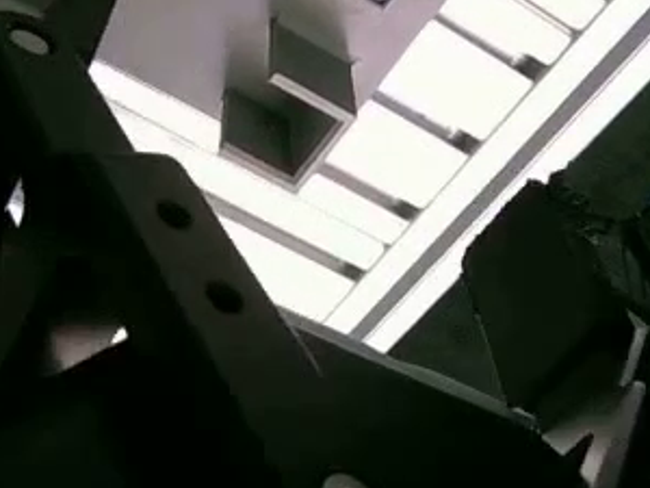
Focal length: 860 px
Which is the more faraway one, pixel <200, 76> or pixel <9, 293>?
a) pixel <9, 293> b) pixel <200, 76>
b)
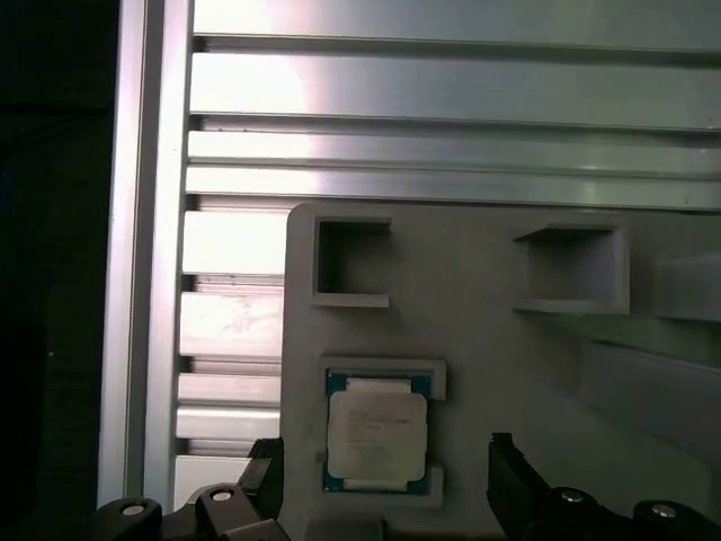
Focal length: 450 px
Which is the more faraway one, pixel <308, 59> or pixel <90, 512>?
a) pixel <90, 512> b) pixel <308, 59>
a)
